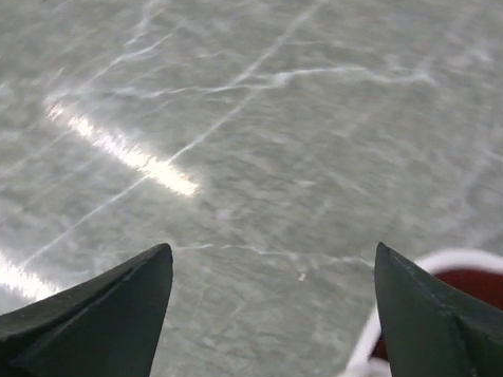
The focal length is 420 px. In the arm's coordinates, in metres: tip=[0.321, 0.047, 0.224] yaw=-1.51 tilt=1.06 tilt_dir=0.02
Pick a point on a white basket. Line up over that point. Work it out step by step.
White basket: at (441, 261)
Spot straight below the gripper: (264, 269)
Offset right in the image ≈ 0.122 m
Offset up in the image ≈ 0.005 m
Image right, in the arm's axes = (cos(yaw), sin(yaw)) = (cos(-1.51), sin(-1.51)) = (0.061, -0.998)
Image up, in the arm's axes = (-sin(yaw), cos(yaw)) = (0.998, 0.061)
Move = offset right × image right + offset up × image up = 0.122 × (0.061, -0.998) + 0.005 × (0.998, 0.061) = (0.012, -0.121) m
Goal = tip + move = (0.321, 0.047) + (0.012, -0.121) = (0.333, -0.074) m
Length of the move = √(0.012² + (-0.121)²) = 0.122 m
Lined up to begin with (within 0.02 m)? 0.122 ≥ 0.02, so no
